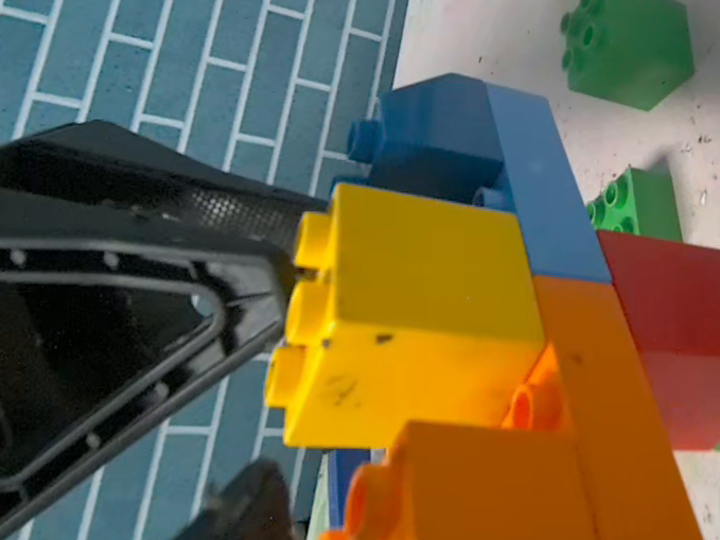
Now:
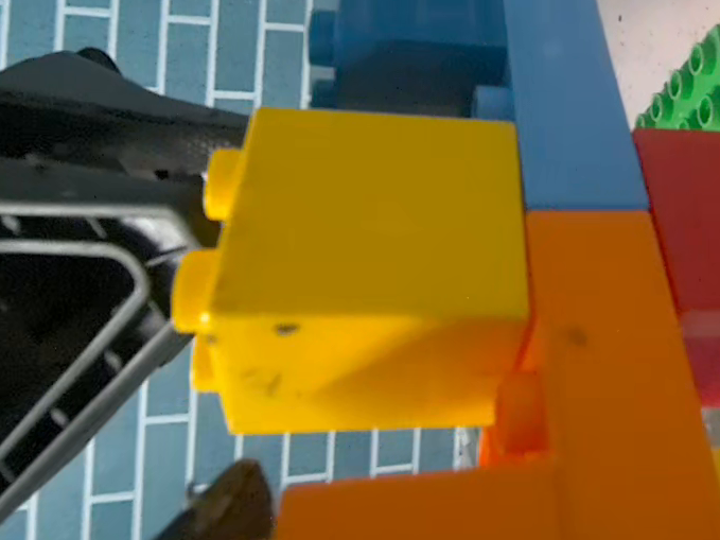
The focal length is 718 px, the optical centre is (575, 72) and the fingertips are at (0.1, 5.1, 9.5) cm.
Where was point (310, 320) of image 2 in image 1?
[402, 332]
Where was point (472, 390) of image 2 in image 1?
[485, 406]
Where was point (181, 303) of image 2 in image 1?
[300, 319]
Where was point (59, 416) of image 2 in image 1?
[94, 440]
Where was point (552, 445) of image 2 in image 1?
[568, 425]
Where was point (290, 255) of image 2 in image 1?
[386, 285]
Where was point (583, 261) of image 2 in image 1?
[575, 310]
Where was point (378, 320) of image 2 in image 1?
[446, 337]
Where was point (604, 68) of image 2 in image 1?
[572, 184]
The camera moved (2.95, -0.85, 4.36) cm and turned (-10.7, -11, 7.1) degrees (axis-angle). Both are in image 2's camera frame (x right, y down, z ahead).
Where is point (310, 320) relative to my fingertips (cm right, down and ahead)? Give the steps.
Same point in image 1: (402, 332)
Lens distortion: small
Without the rotation = (402, 332) rotated by (10.7, 11, -7.1) degrees = (571, 194)
Disparity in x = 571 - 310 = 261 px
Pixels from centre = 571 - 575 = -4 px
Depth = (focal length * move right - pixels from centre * move ahead) / disparity = (718 * 2.95 - (-4) * 4.36) / 261 = (2118.1 - (-17.44)) / 261 = 2135.54 / 261 = 8.2 cm
Right of the camera ~ -3.0 cm
Down from the camera ~ 2.6 cm
From the fingertips = (right, down, depth) - fingertips = (-3.0, 2.6, 8.2) - (0.1, 5.1, 9.5) = (-3.1, -2.5, -1.3) cm
Between the fingers? no
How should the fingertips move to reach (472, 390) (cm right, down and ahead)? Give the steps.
Same point in image 1: (485, 406)
Lens distortion: small
Without the rotation = (485, 406) rotated by (10.7, 11, -7.1) degrees = (656, 254)
Disparity in x = 656 - 472 = 184 px
Pixels from centre = 656 - 575 = 81 px
Depth = (focal length * move right - pixels from centre * move ahead) / disparity = (718 * 2.95 - 81 * 4.36) / 184 = (2118.1 - 353.16) / 184 = 1764.94 / 184 = 9.6 cm
Right of the camera ~ -1.4 cm
Down from the camera ~ 4.0 cm
From the fingertips = (right, down, depth) - fingertips = (-1.4, 4.0, 9.6) - (0.1, 5.1, 9.5) = (-1.5, -1.1, 0.1) cm
Between the fingers? maybe
